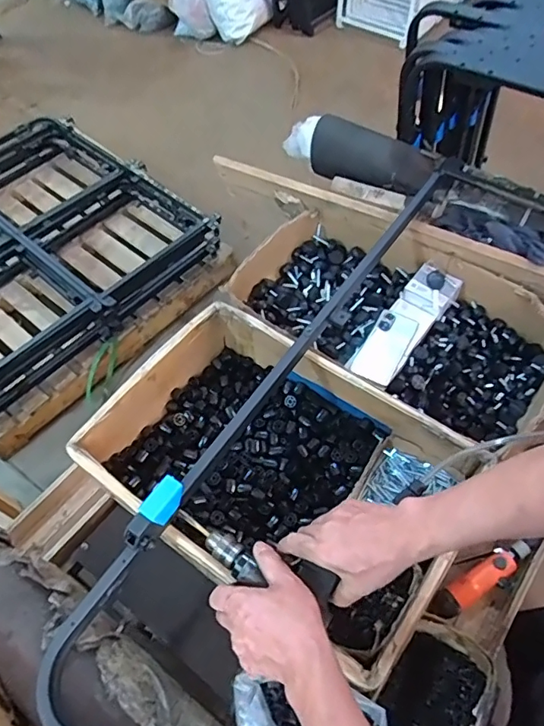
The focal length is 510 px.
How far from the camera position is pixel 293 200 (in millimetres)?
1080

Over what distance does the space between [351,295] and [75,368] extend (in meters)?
1.10

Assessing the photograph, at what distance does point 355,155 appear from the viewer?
1.13 metres

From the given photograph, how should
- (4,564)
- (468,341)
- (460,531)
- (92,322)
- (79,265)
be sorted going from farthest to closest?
(79,265) > (92,322) > (468,341) > (4,564) > (460,531)

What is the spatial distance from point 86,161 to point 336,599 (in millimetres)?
2351

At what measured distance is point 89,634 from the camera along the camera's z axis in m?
0.61

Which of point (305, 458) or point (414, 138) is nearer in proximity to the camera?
point (305, 458)

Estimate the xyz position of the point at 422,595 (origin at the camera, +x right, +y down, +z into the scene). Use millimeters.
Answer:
(182, 281, 602)

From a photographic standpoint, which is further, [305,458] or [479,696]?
[305,458]

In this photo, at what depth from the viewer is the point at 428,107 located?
1186 millimetres

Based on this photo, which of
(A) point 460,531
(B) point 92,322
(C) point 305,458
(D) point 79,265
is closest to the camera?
(A) point 460,531

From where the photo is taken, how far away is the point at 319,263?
3.539ft

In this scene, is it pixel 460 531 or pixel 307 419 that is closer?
pixel 460 531

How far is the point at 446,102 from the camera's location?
47.25 inches

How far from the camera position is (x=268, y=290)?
104.7cm

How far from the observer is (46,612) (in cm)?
62.1

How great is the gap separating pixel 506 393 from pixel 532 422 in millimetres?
146

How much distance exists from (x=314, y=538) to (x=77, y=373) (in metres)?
1.38

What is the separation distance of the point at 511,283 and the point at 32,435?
150.0 centimetres

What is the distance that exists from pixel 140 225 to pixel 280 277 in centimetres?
128.0

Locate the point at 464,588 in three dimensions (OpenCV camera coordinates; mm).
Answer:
(298, 347, 767)

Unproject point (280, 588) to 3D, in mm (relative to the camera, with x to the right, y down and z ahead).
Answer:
(10, 241, 542)

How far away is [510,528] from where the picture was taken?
469 millimetres
